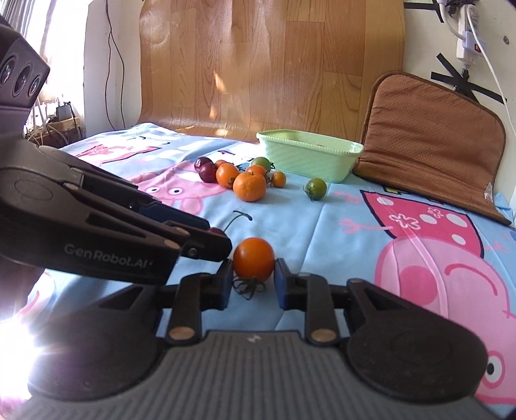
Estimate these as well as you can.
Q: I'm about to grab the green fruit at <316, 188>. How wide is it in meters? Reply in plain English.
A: Around 0.027 m across.
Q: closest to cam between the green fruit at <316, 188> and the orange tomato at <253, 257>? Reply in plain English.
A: Closer: the orange tomato
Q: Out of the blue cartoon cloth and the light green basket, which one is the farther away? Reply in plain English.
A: The light green basket, by depth.
